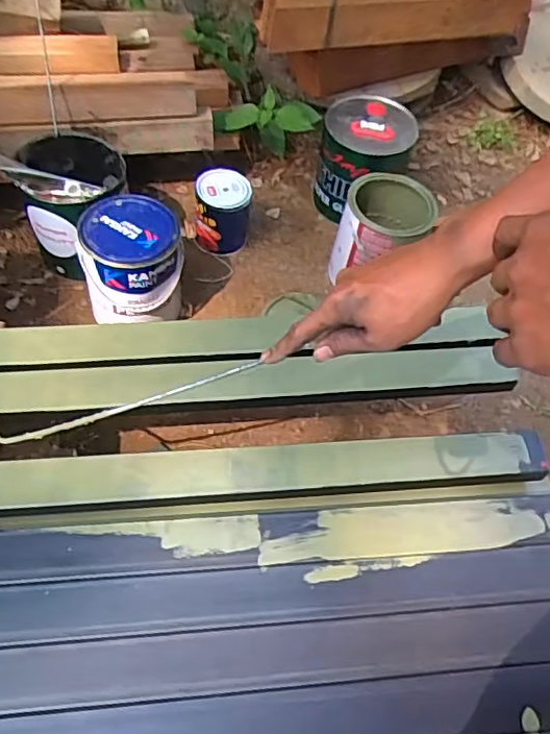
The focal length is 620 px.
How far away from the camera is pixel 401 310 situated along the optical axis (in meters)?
0.474

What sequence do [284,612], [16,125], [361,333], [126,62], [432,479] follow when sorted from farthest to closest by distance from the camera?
[126,62] > [16,125] > [432,479] > [284,612] > [361,333]

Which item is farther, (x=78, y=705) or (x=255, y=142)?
(x=255, y=142)

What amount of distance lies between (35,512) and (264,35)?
92.6 cm

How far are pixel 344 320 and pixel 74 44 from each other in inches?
41.47

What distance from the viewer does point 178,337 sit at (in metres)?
0.807

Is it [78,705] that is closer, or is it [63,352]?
[78,705]

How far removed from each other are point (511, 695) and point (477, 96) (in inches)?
55.48

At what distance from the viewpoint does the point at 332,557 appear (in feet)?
2.188

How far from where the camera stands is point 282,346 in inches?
21.39

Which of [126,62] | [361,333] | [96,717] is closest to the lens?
[361,333]

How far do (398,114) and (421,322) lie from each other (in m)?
0.939

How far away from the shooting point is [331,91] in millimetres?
1364

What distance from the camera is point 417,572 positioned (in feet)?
2.186

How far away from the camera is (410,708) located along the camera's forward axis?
23.37 inches

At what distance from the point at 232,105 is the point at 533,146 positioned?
2.507 ft

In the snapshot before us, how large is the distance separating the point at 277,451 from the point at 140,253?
0.456m

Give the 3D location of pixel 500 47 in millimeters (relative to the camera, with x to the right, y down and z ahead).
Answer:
(526, -744, 1458)

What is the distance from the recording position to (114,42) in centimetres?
128.0

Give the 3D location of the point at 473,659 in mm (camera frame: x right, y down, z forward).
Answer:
(199, 293, 619)

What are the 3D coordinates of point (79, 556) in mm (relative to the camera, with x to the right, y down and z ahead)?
(-206, 199, 647)

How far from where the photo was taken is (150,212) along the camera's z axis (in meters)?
1.051

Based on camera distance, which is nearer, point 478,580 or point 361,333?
point 361,333
